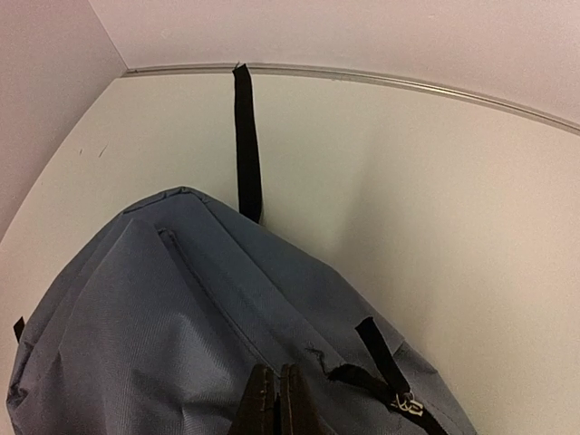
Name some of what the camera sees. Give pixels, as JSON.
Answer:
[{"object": "black pull ribbon", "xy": [376, 358]}, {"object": "bag", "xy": [137, 309]}]

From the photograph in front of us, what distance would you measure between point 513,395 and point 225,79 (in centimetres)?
53.7

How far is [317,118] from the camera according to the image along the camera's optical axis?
370 mm

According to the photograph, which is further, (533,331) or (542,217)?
(542,217)

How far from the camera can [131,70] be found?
59.2 cm

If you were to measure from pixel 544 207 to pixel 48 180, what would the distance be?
2.351 feet

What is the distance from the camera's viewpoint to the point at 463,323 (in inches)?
8.81

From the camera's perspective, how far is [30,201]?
42.6cm

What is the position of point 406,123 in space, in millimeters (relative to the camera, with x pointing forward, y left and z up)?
(340, -146, 112)

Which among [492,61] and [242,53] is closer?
[492,61]

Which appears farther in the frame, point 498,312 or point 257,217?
point 257,217

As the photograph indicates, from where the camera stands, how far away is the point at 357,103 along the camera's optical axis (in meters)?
0.370

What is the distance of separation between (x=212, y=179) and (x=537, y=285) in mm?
361

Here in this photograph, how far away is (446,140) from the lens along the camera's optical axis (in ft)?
1.041

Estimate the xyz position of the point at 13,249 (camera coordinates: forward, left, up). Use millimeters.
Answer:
(380, 446, -52)

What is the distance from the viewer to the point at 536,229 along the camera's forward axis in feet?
0.801

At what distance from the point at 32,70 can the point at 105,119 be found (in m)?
0.186

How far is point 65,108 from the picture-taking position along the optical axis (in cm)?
49.3
